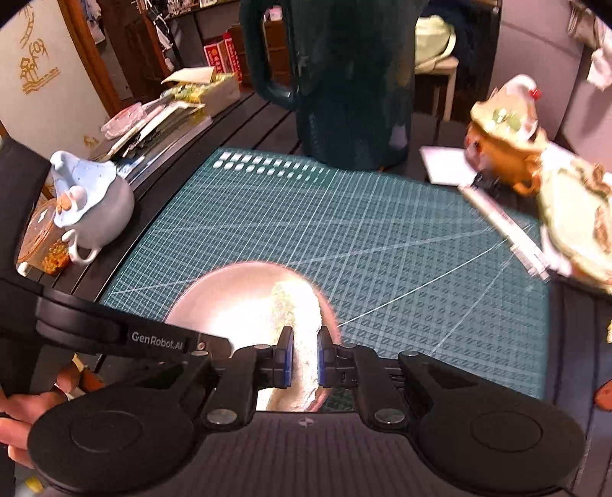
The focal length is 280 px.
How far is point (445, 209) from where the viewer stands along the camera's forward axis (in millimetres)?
280

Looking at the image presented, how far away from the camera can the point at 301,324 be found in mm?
128

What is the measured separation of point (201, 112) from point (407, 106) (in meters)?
0.347

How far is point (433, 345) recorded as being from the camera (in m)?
0.208

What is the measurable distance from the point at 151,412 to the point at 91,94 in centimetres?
201.1

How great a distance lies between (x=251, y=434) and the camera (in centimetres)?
5.2

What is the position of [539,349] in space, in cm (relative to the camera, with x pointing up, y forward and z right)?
(-7.4, 18.5, 20.9)

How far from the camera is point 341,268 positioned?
25.7 cm

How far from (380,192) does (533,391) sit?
0.847 ft

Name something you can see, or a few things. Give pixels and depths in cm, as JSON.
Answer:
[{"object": "soft sponge", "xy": [298, 310], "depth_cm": 13.3}]

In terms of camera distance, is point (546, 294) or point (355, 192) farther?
point (355, 192)

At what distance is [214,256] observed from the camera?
282mm

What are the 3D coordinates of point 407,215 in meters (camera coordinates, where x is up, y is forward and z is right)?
(0.054, 0.281, 0.104)

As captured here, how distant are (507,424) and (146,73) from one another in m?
2.776

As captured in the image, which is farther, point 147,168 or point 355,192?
point 147,168

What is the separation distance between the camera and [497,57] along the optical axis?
0.907 m

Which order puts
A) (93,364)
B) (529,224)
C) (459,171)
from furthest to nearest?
(459,171) → (529,224) → (93,364)

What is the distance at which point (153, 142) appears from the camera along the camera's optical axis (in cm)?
37.1
